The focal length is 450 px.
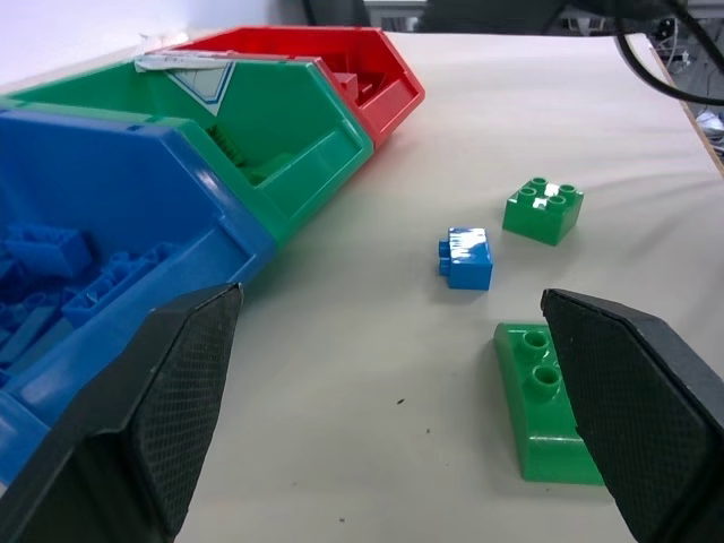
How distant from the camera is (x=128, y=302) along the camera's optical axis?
0.469ft

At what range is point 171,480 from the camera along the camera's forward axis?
0.214 feet

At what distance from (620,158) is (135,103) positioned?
1.096ft

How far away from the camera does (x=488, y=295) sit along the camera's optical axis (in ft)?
0.683

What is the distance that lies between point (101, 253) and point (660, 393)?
0.796 feet

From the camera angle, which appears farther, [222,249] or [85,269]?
[85,269]

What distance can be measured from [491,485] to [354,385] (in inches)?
2.32

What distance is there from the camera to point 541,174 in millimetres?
299

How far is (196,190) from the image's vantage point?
176 mm

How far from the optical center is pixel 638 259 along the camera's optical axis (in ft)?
0.733

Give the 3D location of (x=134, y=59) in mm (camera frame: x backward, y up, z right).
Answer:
(-294, 142, -150)

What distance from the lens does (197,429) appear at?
0.244 feet

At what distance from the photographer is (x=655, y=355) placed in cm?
6.7

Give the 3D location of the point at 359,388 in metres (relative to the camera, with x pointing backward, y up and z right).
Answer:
(-0.169, -0.044, 0.000)

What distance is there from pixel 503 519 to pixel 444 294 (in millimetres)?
103

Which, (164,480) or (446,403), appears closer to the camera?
(164,480)

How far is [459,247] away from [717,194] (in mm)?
182

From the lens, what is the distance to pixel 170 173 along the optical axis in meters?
0.176

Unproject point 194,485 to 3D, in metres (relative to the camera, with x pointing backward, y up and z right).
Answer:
(-0.073, -0.035, -0.027)

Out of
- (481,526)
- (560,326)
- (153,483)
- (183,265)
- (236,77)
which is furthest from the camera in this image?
(236,77)

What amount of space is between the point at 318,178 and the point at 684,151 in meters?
0.272

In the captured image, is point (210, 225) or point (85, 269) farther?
point (85, 269)

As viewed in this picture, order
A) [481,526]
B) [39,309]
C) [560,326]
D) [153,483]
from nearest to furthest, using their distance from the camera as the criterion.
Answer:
[153,483] → [560,326] → [481,526] → [39,309]
